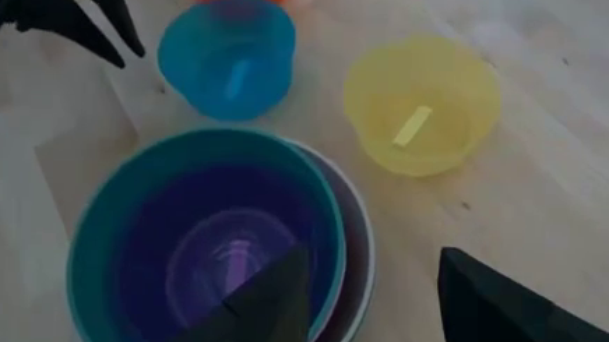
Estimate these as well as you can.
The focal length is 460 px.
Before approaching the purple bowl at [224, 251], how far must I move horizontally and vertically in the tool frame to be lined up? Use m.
left 0.077 metres and down 0.088 metres

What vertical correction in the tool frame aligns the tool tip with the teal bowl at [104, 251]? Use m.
down 0.069 metres

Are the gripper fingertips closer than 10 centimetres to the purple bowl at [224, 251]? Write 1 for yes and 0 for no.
0

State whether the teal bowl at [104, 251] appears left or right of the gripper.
left

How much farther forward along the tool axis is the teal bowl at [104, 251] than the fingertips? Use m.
0.136 metres

